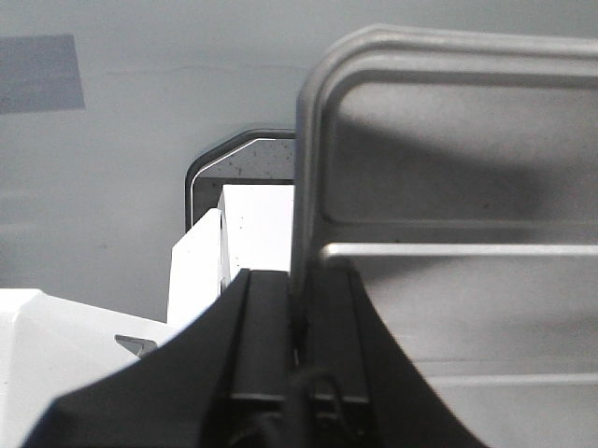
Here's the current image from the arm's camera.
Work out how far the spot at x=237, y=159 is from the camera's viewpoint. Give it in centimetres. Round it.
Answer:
88 cm.
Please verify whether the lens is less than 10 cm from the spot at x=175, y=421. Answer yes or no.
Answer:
Yes.
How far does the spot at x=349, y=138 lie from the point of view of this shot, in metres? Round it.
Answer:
0.12 m.
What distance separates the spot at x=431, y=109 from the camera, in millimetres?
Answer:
122 mm.
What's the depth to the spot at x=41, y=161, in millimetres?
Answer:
962 mm.
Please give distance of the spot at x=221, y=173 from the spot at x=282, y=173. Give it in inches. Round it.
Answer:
5 in.
